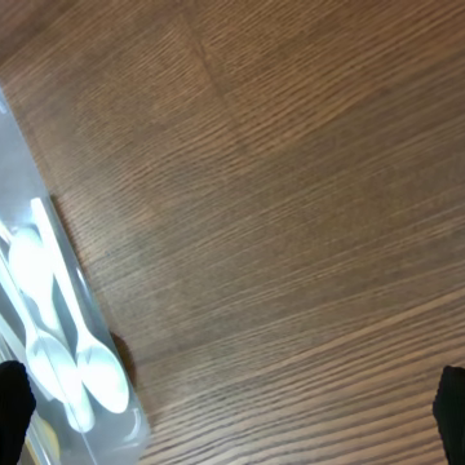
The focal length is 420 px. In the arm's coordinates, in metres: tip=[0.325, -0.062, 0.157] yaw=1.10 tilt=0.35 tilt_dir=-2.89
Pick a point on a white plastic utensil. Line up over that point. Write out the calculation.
White plastic utensil: pixel (102, 376)
Going straight down, the gripper lands at: (299, 244)
Offset right in the image ≈ -0.140 m
Offset up in the image ≈ -0.107 m
Image right, in the arm's axes = (cos(yaw), sin(yaw)) = (cos(1.10), sin(1.10)) = (0.454, 0.891)
Image up, in the arm's axes = (-sin(yaw), cos(yaw)) = (-0.891, 0.454)
Move = offset right × image right + offset up × image up = -0.140 × (0.454, 0.891) + (-0.107) × (-0.891, 0.454) = (0.032, -0.173) m
Goal = tip + move = (0.325, -0.062) + (0.032, -0.173) = (0.357, -0.235) m
Distance to move = √(0.032² + (-0.173)²) = 0.176 m
Already lined up (within 0.02 m)? 0.176 ≥ 0.02, so no
